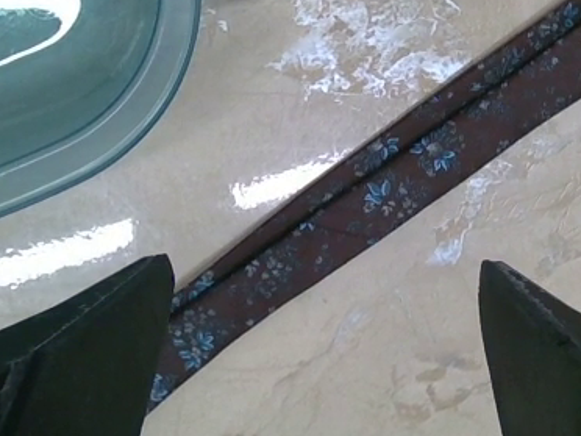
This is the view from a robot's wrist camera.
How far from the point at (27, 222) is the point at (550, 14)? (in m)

Best guess: 0.286 m.

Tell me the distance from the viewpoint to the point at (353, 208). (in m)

About 0.320 m.

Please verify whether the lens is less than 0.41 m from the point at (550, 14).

Yes

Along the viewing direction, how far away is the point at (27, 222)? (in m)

Roughly 0.301 m from the viewpoint.

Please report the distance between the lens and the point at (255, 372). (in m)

Maybe 0.346 m.

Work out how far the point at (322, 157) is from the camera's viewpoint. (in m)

That's 0.315 m.

